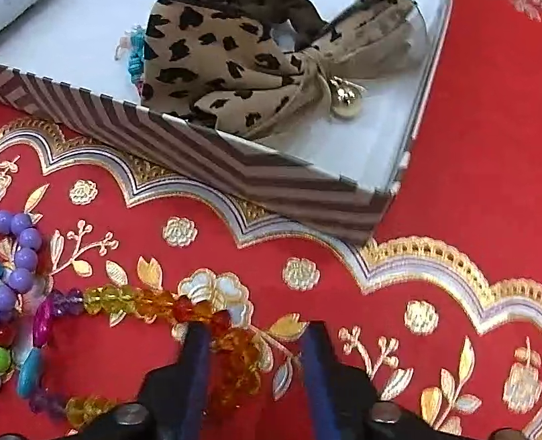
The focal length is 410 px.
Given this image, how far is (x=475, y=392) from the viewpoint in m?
0.120

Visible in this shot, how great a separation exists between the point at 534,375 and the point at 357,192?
0.097 metres

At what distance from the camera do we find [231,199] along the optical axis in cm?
15.1

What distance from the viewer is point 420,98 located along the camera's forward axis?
132 mm

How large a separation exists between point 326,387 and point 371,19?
14.6 centimetres

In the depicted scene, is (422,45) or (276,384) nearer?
(276,384)

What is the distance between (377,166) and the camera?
0.509ft

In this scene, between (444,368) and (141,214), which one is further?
(141,214)

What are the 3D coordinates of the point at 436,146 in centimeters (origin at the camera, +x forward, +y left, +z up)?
(16.5, -7.1, 3.1)

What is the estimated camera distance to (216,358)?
12.4 cm

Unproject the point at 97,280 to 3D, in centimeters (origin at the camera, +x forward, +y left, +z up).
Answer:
(13.7, 6.1, -2.2)

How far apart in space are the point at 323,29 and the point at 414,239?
0.095m

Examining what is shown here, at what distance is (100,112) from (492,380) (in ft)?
0.546

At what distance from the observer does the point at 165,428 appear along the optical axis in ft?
0.246

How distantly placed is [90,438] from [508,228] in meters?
0.158

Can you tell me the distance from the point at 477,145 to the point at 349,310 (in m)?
0.097

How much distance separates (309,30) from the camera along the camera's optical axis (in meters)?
0.166

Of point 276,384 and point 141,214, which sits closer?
point 276,384

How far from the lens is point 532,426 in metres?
0.112

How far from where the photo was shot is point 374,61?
0.539ft

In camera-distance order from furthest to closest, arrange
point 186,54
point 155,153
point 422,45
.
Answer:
1. point 422,45
2. point 155,153
3. point 186,54

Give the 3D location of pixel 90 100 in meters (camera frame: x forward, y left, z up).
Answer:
(0.130, 0.062, 0.042)

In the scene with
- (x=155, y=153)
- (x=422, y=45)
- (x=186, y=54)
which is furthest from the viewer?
(x=422, y=45)
